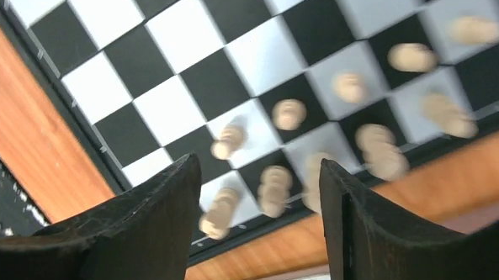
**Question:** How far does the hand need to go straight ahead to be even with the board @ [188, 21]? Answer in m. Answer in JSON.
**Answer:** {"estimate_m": 0.100}

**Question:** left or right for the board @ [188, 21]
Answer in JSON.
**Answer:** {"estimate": "left"}

